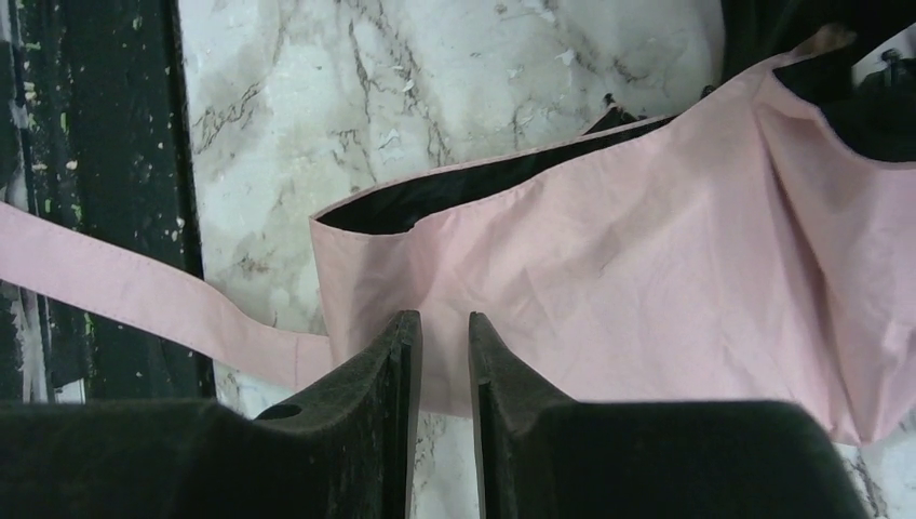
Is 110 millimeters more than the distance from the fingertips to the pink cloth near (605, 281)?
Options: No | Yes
Yes

